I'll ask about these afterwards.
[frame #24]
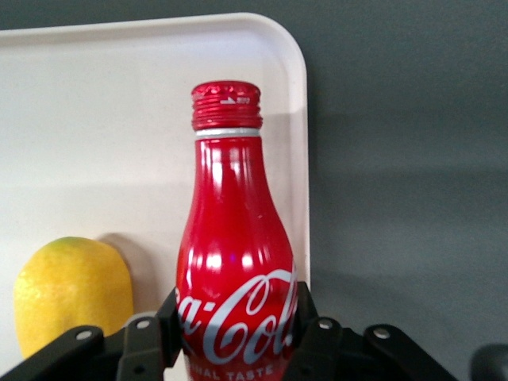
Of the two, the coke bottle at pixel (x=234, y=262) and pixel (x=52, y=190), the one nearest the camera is the coke bottle at pixel (x=234, y=262).
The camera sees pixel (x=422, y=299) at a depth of 181 mm.
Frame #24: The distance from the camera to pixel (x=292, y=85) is 175 mm.
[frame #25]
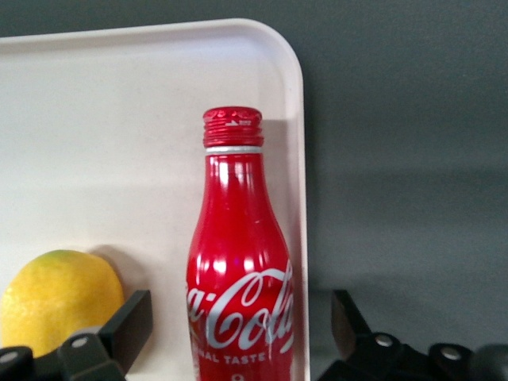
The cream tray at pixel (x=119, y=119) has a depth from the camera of 179 mm.
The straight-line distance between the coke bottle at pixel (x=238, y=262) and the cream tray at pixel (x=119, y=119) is 115 mm.
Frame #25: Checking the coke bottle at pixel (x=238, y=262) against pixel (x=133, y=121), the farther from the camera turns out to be pixel (x=133, y=121).
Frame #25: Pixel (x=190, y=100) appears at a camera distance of 175 mm.
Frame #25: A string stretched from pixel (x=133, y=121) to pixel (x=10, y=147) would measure 81 mm.
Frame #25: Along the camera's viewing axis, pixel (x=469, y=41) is 162 mm out.
